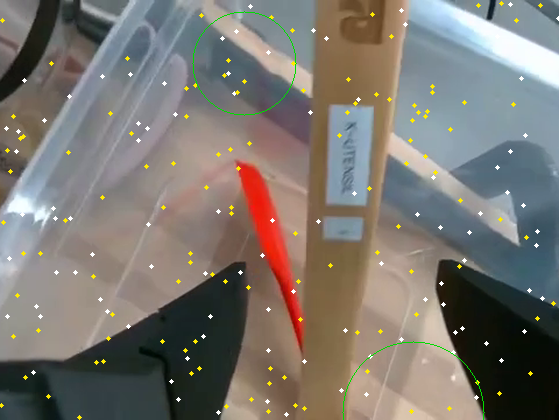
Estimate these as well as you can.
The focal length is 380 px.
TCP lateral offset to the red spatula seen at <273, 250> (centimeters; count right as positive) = -3
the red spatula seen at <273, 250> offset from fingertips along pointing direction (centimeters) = 10
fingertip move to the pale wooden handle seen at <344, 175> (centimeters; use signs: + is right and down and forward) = (+0, -3, +0)
